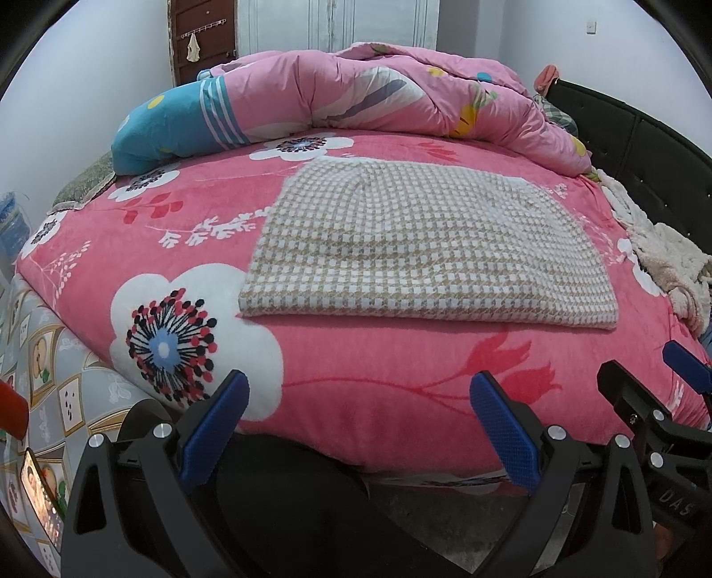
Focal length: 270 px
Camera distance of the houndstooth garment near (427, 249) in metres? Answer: about 0.268 m
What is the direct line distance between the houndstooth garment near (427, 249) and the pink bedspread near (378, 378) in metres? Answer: about 0.136 m
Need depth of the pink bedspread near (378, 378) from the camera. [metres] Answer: about 0.222 m
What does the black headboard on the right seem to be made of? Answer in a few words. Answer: Padded leather or imitation leather
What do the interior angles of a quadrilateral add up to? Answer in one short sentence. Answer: The interior angles of a quadrilateral add up to 360 degrees.
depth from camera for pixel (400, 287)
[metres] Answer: about 0.245 m
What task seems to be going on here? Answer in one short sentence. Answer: Someone or a robot seems to be folding or spreading out a piece of fabric on a bed.
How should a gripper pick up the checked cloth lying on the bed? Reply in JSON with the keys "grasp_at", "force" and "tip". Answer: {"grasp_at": "an edge or corner of the cloth", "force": "gentle but firm", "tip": "pinch only the cloth, not the bedding under it"}
